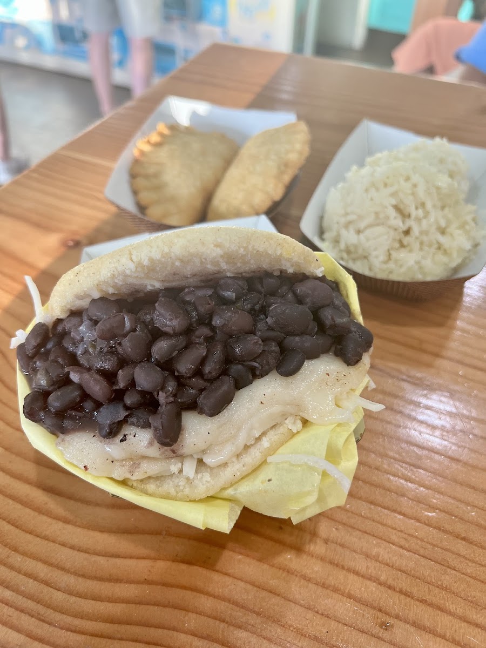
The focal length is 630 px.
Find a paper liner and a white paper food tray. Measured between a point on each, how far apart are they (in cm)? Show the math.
Paper liner: pixel (258, 483), depth ≈ 20.3 cm
White paper food tray: pixel (135, 238), depth ≈ 28.3 cm
Offset across the image ≈ 10.5 cm
Depth offset = 28.3 - 20.3 = 8.0 cm
Distance = √(offset across the image² + depth offset²) = √(10.5² + 8.0²) = 13.2 cm
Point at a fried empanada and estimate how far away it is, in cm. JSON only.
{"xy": [179, 171], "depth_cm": 32.9}
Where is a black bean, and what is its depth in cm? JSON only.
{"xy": [167, 424], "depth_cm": 19.3}
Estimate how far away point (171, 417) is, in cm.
19.3
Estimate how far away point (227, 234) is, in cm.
20.3
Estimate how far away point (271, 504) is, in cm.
20.5
